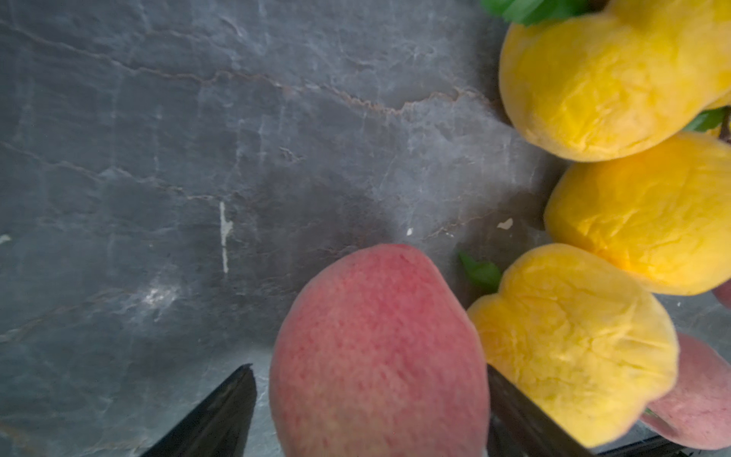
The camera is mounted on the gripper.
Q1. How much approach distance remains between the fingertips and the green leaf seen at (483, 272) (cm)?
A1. About 4.8cm, forward only.

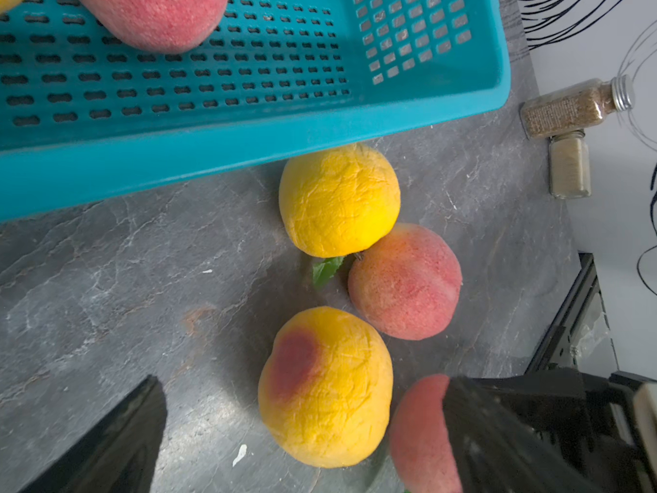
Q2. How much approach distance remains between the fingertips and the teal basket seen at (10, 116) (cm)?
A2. About 8.7cm, forward only.

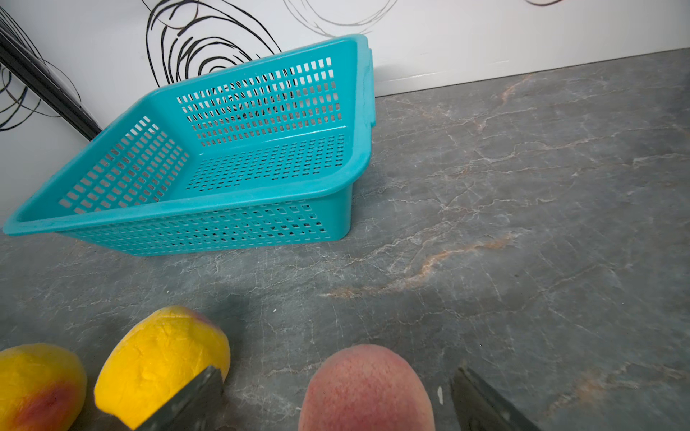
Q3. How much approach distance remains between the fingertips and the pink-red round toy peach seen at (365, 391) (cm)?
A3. About 0.5cm, forward only.

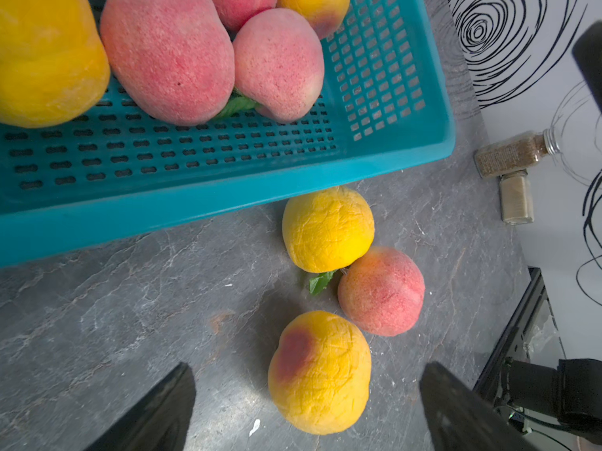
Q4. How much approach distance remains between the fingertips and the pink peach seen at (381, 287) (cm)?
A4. About 11.6cm, forward only.

